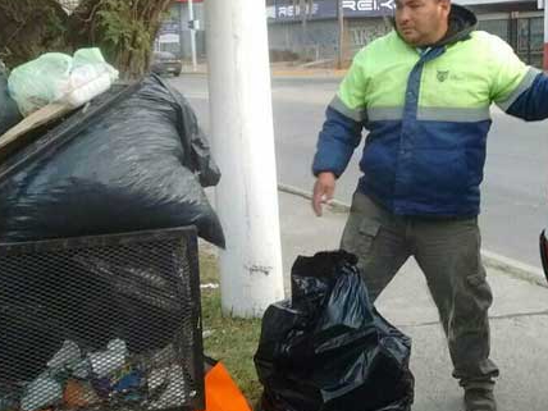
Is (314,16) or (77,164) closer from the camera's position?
(77,164)

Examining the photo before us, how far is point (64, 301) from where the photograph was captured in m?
2.79

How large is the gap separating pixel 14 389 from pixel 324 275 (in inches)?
45.8

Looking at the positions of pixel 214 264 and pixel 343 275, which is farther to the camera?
pixel 214 264

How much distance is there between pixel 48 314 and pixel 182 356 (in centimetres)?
41

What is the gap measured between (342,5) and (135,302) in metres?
58.5

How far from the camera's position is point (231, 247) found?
17.6 feet

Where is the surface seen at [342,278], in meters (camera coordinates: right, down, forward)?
(0.24, 0.26, 3.47)

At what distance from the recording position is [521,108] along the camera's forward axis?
3778 mm

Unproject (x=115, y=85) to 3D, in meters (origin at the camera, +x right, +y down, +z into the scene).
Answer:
(-0.54, -0.41, 3.39)

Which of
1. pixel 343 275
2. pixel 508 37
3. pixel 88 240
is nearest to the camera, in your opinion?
pixel 88 240

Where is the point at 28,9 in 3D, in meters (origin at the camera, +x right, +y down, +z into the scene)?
(-1.19, -0.96, 4.85)

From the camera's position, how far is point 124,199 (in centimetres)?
282

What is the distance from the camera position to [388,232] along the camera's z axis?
13.1ft

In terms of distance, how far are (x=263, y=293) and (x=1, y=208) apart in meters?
2.75

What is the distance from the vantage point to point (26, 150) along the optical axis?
2.90 metres

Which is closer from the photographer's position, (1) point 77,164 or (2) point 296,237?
(1) point 77,164

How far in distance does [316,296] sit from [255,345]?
5.21 ft

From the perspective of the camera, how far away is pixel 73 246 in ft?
9.02

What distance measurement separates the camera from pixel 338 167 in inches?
155

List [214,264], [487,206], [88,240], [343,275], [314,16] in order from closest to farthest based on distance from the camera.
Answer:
[88,240]
[343,275]
[214,264]
[487,206]
[314,16]

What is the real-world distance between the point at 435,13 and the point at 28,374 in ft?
6.75

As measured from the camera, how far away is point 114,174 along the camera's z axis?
283 cm
